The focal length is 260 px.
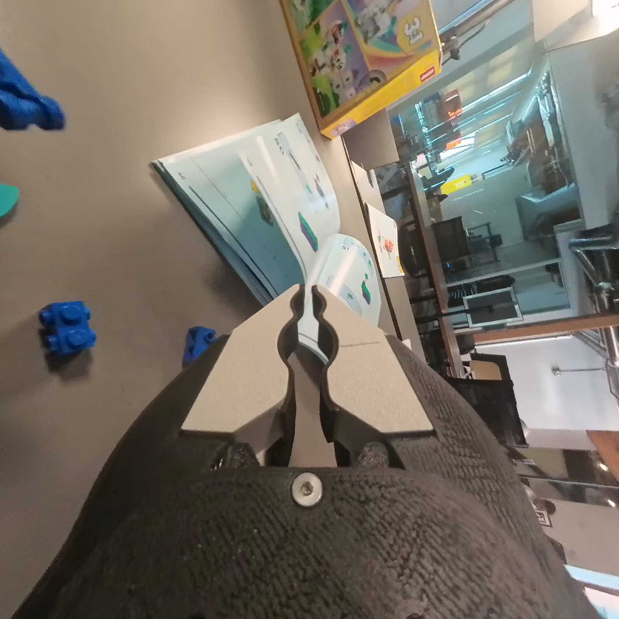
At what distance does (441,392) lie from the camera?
7.4 cm

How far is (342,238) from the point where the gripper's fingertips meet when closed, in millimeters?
138

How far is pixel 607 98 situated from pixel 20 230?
536.2 cm

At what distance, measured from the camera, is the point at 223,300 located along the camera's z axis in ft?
0.486

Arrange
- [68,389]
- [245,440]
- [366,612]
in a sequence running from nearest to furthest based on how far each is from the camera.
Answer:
[366,612]
[245,440]
[68,389]

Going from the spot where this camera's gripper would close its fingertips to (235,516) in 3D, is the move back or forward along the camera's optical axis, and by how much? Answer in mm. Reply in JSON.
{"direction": "back", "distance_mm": 107}

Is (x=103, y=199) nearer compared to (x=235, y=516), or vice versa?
(x=235, y=516)

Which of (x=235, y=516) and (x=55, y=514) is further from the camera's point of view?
(x=55, y=514)

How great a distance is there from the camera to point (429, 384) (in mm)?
77

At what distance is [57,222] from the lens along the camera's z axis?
0.308 ft

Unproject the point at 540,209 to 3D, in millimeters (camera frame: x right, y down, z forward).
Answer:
(4239, -1834, 4772)

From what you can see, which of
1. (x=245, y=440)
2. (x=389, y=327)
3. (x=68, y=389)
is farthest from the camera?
(x=389, y=327)

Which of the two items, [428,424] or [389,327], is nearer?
[428,424]

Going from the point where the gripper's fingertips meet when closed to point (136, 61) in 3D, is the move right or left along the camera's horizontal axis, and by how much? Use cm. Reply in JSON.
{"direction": "left", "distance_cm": 8.9}

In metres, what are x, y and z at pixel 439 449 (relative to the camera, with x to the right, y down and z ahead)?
(0.030, 0.033, 0.060)

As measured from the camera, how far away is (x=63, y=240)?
0.094 meters

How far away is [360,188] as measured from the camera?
440mm

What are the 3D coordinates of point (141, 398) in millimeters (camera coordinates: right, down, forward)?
(-67, 36, 104)

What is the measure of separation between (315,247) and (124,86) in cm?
14.6

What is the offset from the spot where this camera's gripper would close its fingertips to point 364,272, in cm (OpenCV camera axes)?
(6.0, -2.7, 13.0)

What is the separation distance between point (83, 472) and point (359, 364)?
0.320 feet

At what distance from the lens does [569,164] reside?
376.0 cm

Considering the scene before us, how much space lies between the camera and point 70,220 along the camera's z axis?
97mm

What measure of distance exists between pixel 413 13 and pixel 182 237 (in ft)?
1.083

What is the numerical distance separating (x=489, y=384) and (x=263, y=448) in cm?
206.4

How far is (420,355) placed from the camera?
1.829ft

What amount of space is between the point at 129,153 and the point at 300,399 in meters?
0.171
